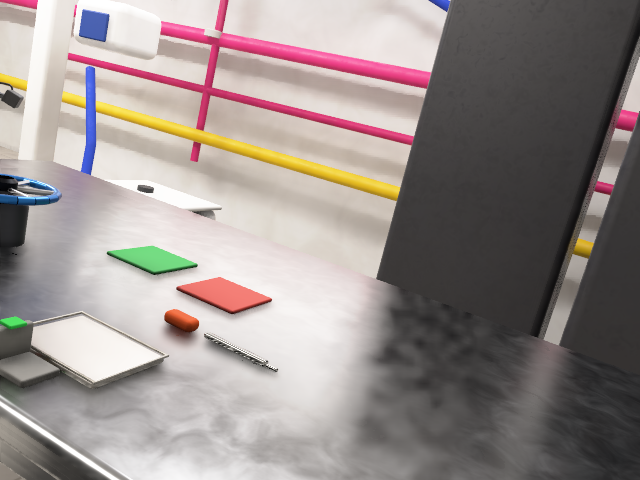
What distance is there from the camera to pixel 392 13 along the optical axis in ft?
14.70

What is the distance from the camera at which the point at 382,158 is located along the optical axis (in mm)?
4614

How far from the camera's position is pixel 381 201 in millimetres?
4647

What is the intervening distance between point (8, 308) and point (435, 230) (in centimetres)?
180.1

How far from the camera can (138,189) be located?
97.76 inches

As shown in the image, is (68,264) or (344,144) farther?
(344,144)

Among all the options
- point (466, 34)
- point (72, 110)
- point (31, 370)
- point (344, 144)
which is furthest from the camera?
point (72, 110)

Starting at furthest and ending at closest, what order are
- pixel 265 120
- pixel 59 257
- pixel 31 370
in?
1. pixel 265 120
2. pixel 59 257
3. pixel 31 370

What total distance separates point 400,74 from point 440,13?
1.925 feet

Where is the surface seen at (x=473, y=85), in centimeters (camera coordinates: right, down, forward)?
(59.5, -59.9, 225.1)

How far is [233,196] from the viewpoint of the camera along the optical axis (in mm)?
5303

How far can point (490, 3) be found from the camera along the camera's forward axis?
2.20m

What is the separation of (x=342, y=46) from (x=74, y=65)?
10.196 ft

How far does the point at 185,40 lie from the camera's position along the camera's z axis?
5.41 meters

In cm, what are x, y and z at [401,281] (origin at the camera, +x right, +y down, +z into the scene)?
(34.4, 17.5, 245.2)

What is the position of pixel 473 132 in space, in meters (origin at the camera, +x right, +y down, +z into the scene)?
(0.599, -0.420, 2.266)

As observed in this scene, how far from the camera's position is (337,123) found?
14.736 ft

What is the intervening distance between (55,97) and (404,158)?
2585 mm

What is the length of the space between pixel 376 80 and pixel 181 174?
6.953 feet

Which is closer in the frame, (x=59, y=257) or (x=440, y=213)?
(x=59, y=257)

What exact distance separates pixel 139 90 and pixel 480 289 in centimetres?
450.0

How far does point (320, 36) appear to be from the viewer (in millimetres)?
4775
